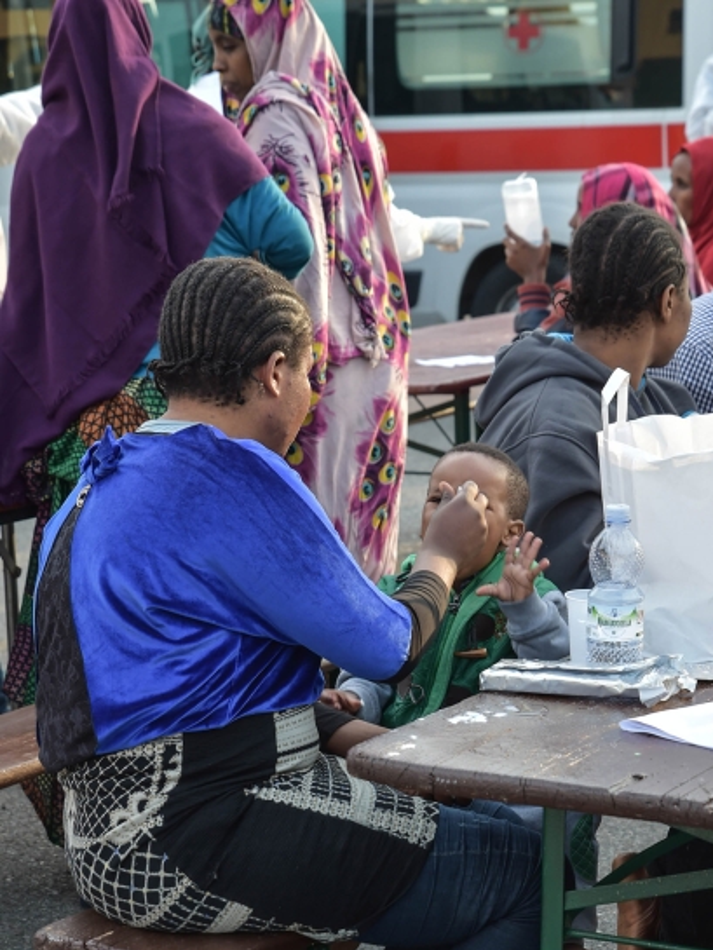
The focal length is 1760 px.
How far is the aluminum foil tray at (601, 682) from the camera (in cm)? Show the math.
Edge pixels: (479, 684), (696, 682)
Physical size ≈ 30.2 cm
Size in pixels = sqrt((696 - 479)^2 + (684 - 682)^2) = 217 px
Depth = focal length * physical size / size in pixels = 1760 * 30.2 / 217 = 244.9 cm
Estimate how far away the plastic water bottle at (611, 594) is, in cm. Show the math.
Edge pixels: (613, 503), (616, 665)
Physical size ≈ 22.4 cm
Size in pixels = sqrt((616 - 613)^2 + (665 - 503)^2) = 162 px
Depth = focal length * physical size / size in pixels = 1760 * 22.4 / 162 = 243.4 cm
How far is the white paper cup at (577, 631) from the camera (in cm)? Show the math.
Edge pixels: (578, 589), (575, 664)
Physical size ≈ 10.6 cm
Size in pixels = sqrt((578 - 575)^2 + (664 - 589)^2) = 75 px
Depth = focal length * physical size / size in pixels = 1760 * 10.6 / 75 = 248.7 cm
